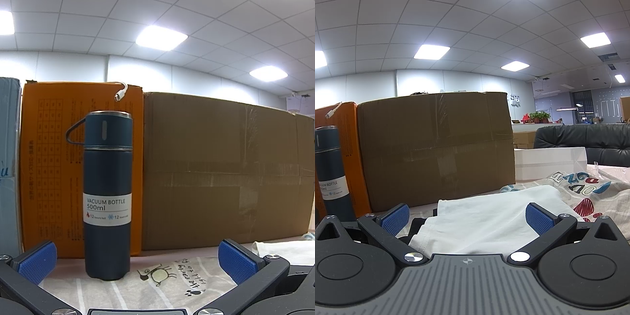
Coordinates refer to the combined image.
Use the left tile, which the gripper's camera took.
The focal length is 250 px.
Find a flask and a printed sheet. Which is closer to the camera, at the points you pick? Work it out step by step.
Flask: at (107, 195), depth ≈ 31.4 cm
Printed sheet: at (171, 288), depth ≈ 28.5 cm
Comparison: 28.5 < 31.4
Answer: printed sheet
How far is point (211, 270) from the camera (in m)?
0.343
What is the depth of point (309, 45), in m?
2.538
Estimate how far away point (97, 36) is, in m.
3.122
